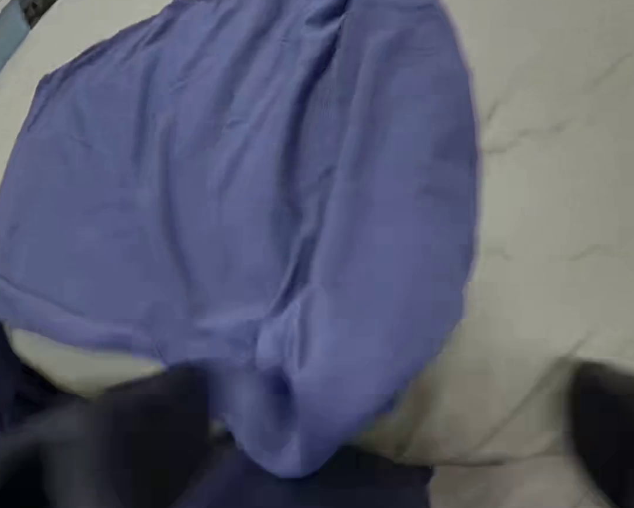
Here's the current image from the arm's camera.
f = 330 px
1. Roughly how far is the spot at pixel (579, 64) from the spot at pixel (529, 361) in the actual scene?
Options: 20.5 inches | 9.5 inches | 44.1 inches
9.5 inches
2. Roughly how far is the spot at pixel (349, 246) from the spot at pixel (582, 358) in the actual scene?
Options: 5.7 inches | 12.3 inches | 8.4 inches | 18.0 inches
5.7 inches
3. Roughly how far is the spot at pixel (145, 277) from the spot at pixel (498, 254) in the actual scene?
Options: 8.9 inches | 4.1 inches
8.9 inches
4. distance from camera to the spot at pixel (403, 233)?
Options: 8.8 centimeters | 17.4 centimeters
17.4 centimeters
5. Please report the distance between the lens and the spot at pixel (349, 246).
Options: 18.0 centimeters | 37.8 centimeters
18.0 centimeters
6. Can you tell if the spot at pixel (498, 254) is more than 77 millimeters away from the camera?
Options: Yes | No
Yes
